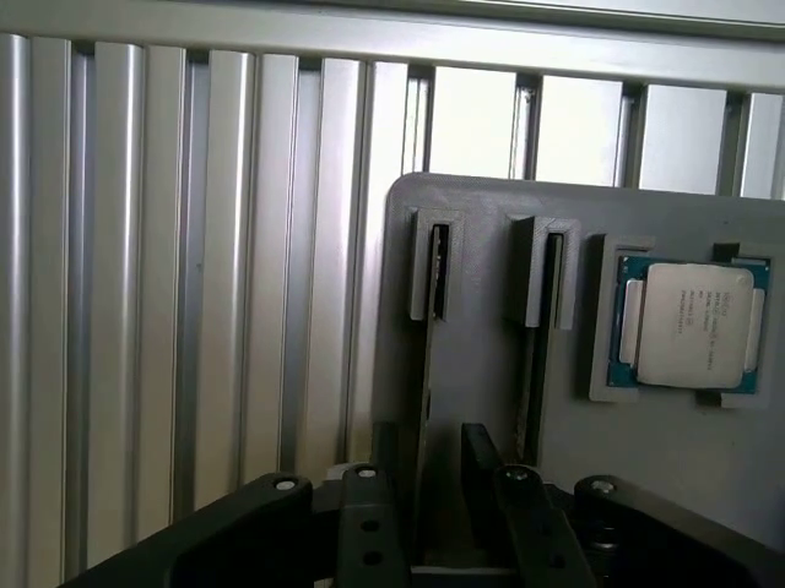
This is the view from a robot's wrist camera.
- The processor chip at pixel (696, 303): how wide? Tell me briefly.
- Close to 3.8 cm.
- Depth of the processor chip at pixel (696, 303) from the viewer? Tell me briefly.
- Approximately 16.3 cm.
